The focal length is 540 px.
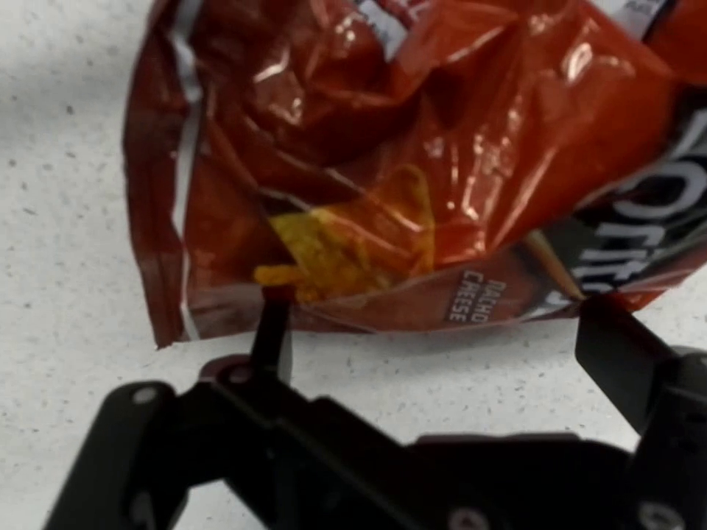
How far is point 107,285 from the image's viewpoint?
0.180 m

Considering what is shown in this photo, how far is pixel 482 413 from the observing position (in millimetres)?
213

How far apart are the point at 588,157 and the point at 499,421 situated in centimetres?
14.5

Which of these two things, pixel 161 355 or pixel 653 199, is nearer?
pixel 653 199

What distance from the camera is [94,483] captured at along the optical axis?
0.085 metres

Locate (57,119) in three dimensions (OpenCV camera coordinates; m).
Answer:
(-0.083, -0.041, 0.149)

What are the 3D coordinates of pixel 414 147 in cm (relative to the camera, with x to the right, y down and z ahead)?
(1.1, -2.2, 10.4)

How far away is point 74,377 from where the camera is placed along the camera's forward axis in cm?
20.4

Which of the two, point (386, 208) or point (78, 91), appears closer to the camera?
point (386, 208)

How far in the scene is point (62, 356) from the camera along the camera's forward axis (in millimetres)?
198

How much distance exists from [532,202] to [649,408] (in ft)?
0.218

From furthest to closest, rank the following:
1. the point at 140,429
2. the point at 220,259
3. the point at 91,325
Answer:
the point at 91,325
the point at 220,259
the point at 140,429

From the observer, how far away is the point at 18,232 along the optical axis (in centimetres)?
16.9

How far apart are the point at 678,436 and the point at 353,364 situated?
122 mm

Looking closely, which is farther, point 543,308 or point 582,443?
point 543,308

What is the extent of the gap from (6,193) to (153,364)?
0.077 metres

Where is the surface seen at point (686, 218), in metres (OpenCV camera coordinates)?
(0.067, -0.010, 0.113)

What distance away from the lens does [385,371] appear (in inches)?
7.98

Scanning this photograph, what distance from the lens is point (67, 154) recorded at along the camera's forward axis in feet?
0.508

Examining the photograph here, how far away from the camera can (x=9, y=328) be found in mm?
191

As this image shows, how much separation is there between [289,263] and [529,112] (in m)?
0.060

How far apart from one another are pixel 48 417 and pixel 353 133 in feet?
0.622

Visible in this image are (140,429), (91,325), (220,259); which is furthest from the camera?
(91,325)
